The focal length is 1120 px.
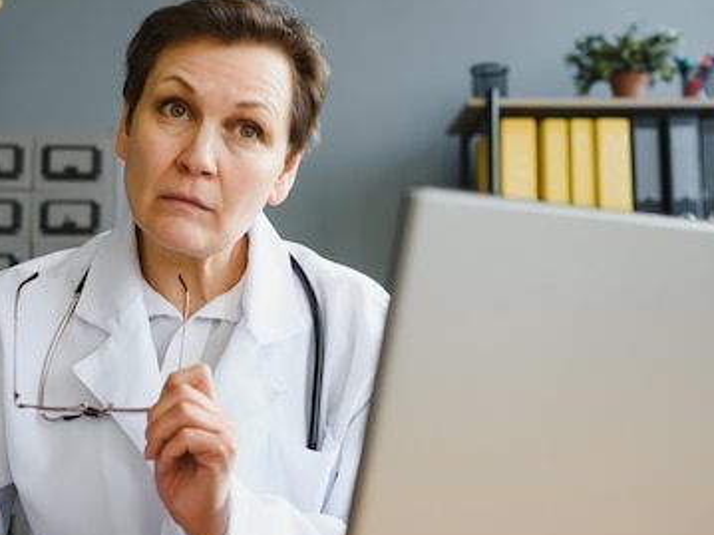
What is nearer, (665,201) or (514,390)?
(514,390)

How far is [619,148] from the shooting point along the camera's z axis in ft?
9.83

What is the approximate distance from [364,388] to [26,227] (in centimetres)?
176

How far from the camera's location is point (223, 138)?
54.3 inches

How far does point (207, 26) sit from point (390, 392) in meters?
0.92

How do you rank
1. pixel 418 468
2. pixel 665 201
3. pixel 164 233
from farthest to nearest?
pixel 665 201
pixel 164 233
pixel 418 468

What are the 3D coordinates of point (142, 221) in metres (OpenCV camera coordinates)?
(-0.27, -0.06, 1.37)

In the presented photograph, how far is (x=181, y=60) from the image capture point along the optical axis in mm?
1385

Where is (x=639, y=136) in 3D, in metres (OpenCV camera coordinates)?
(0.74, -0.34, 3.02)

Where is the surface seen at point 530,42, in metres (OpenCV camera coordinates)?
(0.52, -0.67, 3.45)

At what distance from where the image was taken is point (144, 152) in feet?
4.48

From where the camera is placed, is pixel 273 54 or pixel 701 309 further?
pixel 273 54

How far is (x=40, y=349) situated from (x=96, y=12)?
2.29 meters

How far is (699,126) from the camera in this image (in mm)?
3041

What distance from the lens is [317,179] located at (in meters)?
3.40

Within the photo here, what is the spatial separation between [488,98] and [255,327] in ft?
5.71

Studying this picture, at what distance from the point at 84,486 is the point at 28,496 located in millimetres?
69

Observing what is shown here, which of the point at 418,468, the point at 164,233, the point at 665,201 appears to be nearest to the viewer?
the point at 418,468

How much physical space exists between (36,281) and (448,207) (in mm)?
948

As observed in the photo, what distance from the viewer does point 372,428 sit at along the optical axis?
583mm

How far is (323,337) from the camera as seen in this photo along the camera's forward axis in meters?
1.44

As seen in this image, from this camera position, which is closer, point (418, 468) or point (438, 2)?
point (418, 468)

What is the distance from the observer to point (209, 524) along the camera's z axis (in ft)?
3.45
